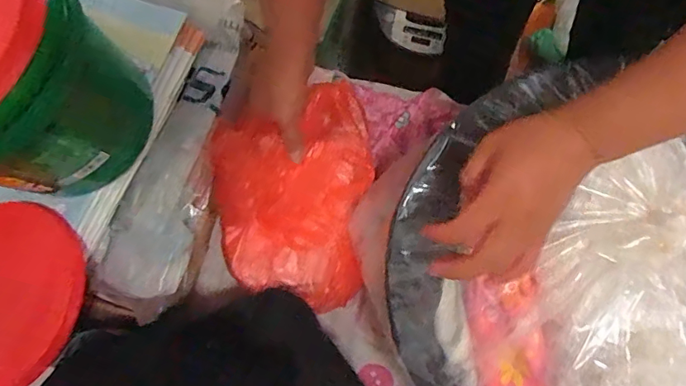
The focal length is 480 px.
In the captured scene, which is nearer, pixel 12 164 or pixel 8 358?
pixel 12 164

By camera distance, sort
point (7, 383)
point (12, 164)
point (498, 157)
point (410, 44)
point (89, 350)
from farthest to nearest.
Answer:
point (410, 44), point (7, 383), point (89, 350), point (12, 164), point (498, 157)

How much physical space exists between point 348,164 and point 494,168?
0.234 m

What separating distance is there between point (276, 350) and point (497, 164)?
12.41 inches

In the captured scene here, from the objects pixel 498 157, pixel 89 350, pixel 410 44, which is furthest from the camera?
pixel 410 44

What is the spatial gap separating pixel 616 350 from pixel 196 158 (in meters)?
0.434

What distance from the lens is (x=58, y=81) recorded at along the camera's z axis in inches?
14.30

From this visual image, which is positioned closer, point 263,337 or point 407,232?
point 407,232

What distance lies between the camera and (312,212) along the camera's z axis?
1.810ft

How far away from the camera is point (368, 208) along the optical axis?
541 mm

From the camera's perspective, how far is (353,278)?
0.555 metres

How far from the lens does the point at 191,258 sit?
1.664 ft

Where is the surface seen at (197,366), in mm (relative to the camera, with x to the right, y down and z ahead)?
(-146, 175, 501)

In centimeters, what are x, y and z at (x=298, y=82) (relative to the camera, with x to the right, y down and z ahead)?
(-4.3, -11.1, 47.6)

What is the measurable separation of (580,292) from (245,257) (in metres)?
0.360

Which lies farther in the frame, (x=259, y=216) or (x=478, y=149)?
(x=259, y=216)

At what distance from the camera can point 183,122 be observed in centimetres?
53.6

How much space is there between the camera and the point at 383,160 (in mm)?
606

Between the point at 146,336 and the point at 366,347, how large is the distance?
25.1 cm

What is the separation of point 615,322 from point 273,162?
0.370m

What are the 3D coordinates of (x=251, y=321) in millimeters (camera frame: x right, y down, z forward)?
(-97, 138, 527)

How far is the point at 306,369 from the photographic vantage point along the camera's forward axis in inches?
19.78

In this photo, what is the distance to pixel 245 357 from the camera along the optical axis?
1.672 ft
